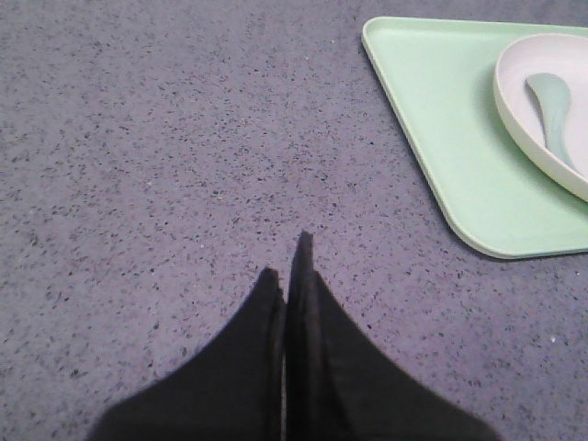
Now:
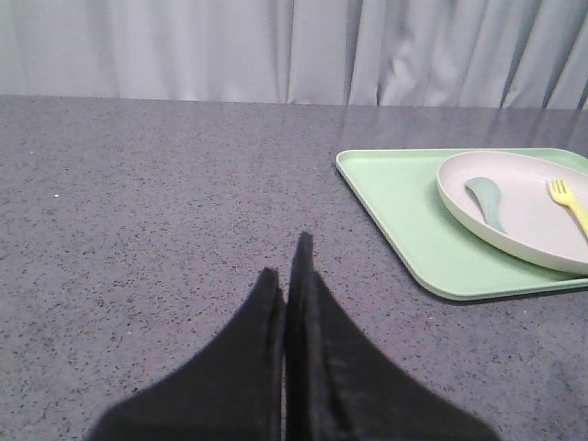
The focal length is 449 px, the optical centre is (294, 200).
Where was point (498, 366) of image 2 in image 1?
[538, 351]
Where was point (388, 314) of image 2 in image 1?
[408, 272]
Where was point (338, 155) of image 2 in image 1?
[366, 25]
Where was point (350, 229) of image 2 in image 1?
[371, 141]
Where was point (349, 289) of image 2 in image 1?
[363, 233]
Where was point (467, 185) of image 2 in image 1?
[528, 82]
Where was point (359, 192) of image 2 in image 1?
[389, 86]
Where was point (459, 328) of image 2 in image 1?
[496, 295]
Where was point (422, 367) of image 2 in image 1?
[444, 350]
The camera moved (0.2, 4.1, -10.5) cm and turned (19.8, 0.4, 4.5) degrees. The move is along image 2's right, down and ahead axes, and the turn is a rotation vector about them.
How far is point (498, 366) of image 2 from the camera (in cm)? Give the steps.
Match in image 1: (538, 351)
Lens distortion: small
Without the rotation = (538, 351) rotated by (-19.8, -0.4, -4.5) degrees = (602, 528)
Parallax in y = 528 − 366 = 162 px
Pixels from centre = 528 − 200 = 328 px
Depth = (focal length × move down − pixels from centre × move ahead) / parallax = (449 × 4.1 − 328 × (-10.5)) / 162 = (1840.9 − (-3444)) / 162 = 5284.9 / 162 = 32.6 cm
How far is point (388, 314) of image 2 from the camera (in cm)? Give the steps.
Match in image 1: (408, 272)
Lens distortion: small
Without the rotation = (408, 272) rotated by (-19.8, -0.4, -4.5) degrees = (431, 437)
Parallax in y = 437 − 314 = 123 px
Pixels from centre = 437 − 200 = 237 px
Depth = (focal length × move down − pixels from centre × move ahead) / parallax = (449 × 4.1 − 237 × (-10.5)) / 123 = (1840.9 − (-2488.5)) / 123 = 4329.4 / 123 = 35.2 cm
